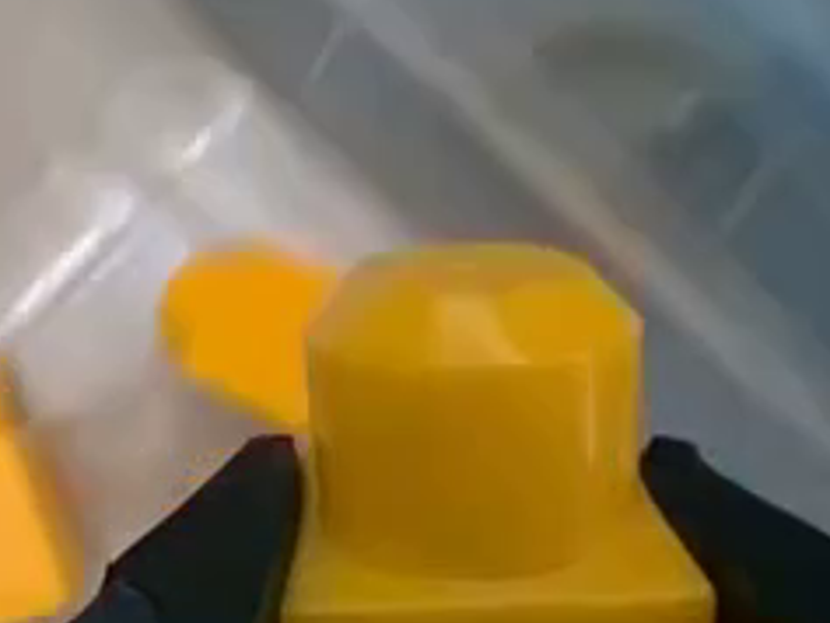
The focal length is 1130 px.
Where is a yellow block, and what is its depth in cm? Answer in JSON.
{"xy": [499, 596], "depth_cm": 7.8}
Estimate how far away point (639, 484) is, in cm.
9.7
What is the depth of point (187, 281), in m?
0.25
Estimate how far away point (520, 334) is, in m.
0.08
